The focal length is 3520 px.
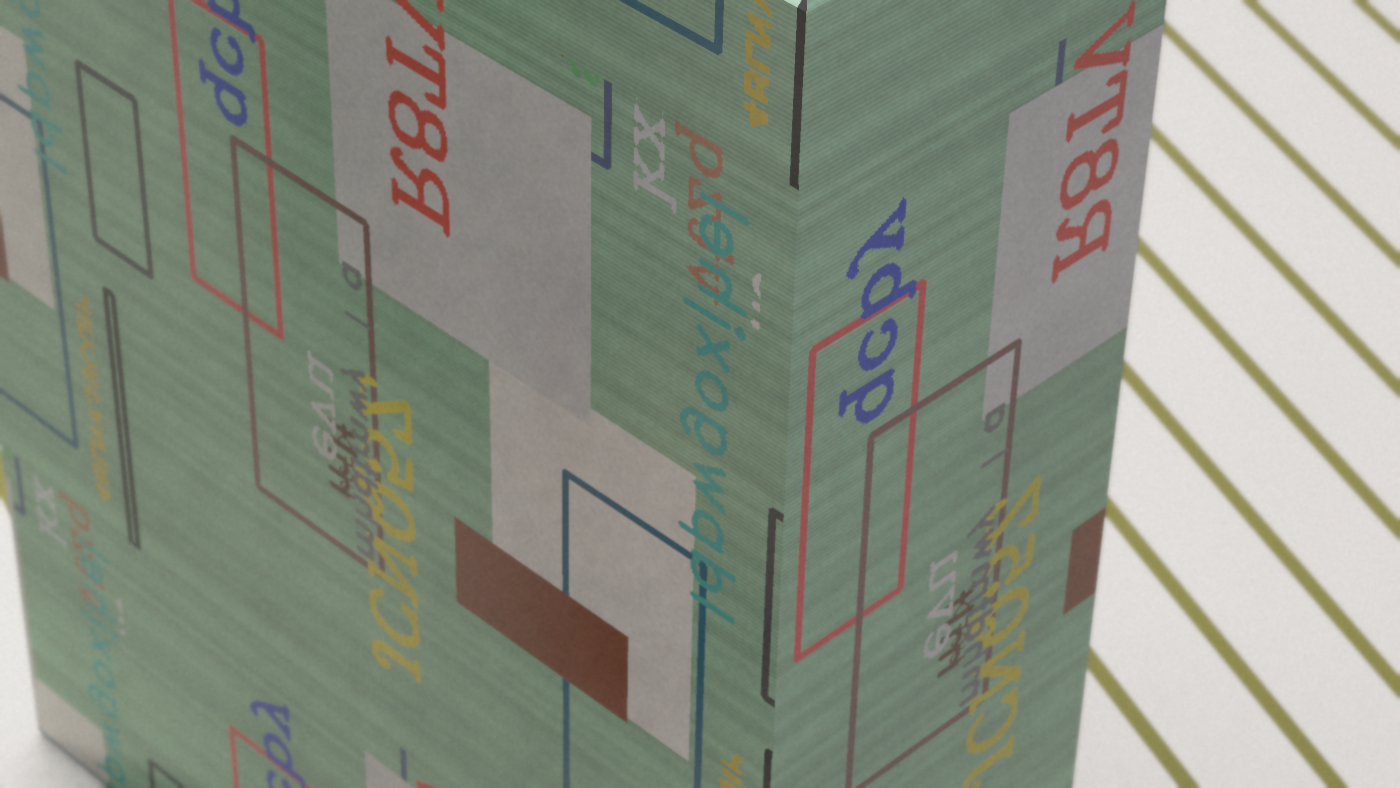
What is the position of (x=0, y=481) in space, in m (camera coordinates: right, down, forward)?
(-0.118, 0.015, 0.596)

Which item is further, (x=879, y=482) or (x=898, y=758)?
(x=898, y=758)

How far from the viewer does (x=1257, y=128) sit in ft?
2.262

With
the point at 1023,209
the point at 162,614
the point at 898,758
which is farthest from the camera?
the point at 162,614

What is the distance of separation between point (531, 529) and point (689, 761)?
33 mm

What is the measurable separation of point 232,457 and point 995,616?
0.106 meters

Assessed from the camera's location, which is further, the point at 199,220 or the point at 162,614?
the point at 162,614

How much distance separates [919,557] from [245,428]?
100mm

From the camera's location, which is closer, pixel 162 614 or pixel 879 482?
pixel 879 482

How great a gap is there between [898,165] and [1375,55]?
368mm

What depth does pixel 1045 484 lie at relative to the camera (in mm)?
419

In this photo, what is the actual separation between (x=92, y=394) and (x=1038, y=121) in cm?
16.2

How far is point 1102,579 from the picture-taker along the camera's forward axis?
582 millimetres

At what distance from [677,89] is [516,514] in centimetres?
7.6

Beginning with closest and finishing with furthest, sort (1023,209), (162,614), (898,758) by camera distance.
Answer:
(1023,209) → (898,758) → (162,614)

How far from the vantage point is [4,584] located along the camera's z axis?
57.6 cm

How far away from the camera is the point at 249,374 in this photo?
451 millimetres

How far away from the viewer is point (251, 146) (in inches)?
16.76

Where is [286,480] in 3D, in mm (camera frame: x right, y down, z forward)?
(-53, 11, 456)

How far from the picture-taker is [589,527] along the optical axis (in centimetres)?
40.8

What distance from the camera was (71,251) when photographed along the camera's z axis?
471 mm

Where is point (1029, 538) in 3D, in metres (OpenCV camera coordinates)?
(0.040, 0.017, 0.422)

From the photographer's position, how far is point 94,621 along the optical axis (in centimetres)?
51.6
